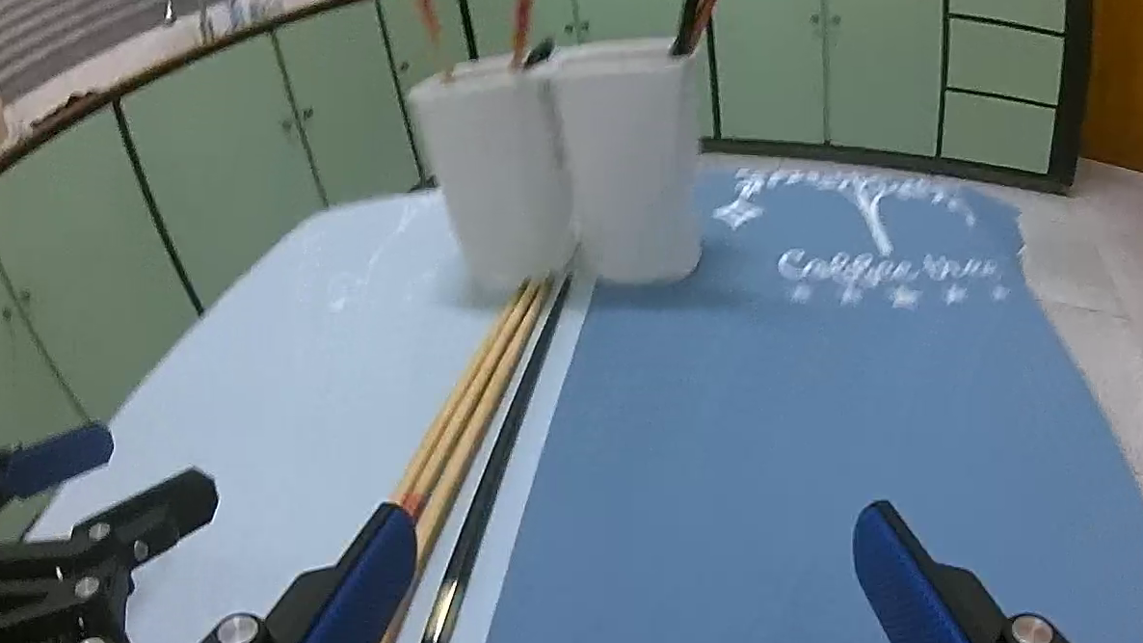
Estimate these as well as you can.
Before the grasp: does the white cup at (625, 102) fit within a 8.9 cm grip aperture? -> Yep
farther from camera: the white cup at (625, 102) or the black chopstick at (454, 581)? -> The white cup
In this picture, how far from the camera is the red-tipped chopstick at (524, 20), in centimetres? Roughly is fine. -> 24 cm
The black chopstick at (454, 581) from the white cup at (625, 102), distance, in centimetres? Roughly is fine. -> 22 cm
